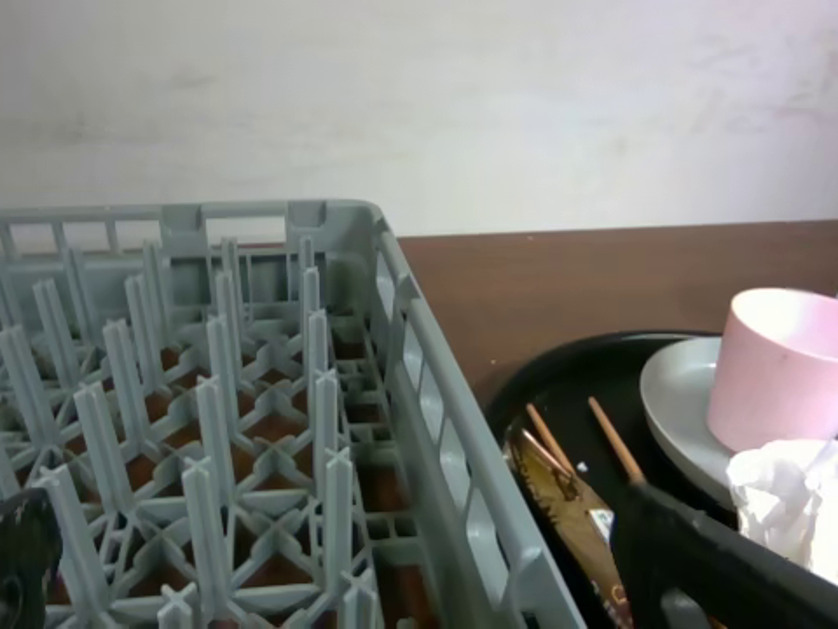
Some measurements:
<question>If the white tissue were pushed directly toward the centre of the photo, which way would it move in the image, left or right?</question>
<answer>Left</answer>
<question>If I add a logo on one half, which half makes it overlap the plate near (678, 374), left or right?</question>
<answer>Right</answer>
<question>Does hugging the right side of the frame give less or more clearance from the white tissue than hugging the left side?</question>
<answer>Less</answer>
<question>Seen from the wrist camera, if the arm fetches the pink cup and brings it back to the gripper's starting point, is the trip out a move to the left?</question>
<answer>No</answer>
